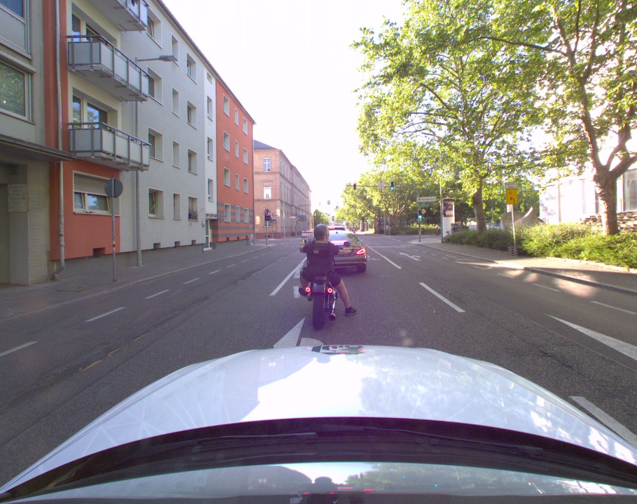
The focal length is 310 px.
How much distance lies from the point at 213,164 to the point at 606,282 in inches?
839

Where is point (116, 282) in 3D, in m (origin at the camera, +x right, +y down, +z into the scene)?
(-6.10, 0.87, 9.95)

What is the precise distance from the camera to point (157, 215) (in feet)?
51.5

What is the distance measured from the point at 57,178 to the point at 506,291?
13.0 meters

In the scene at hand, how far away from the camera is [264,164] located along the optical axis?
159 feet

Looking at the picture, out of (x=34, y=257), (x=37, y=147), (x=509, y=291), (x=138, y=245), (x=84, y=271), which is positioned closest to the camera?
(x=509, y=291)

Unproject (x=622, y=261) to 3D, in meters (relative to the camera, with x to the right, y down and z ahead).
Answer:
(9.38, 0.27, 9.28)

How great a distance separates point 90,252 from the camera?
36.9 ft

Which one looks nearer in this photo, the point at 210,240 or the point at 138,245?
the point at 138,245

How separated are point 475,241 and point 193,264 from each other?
16690mm

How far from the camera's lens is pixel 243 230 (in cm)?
2836

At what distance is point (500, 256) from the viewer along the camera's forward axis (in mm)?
14565

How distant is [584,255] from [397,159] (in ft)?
48.5

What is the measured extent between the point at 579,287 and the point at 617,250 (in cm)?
365

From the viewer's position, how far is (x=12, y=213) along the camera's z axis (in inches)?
366

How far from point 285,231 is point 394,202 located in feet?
66.8

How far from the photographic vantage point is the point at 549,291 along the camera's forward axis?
717cm

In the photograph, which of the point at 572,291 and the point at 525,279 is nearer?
the point at 572,291

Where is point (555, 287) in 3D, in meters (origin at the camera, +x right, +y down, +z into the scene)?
(5.91, 0.86, 7.64)

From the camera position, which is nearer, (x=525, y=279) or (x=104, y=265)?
(x=525, y=279)

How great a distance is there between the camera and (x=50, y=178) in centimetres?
976

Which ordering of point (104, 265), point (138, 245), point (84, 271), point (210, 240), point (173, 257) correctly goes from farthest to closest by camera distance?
point (210, 240)
point (173, 257)
point (138, 245)
point (104, 265)
point (84, 271)

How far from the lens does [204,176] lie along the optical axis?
20142 mm
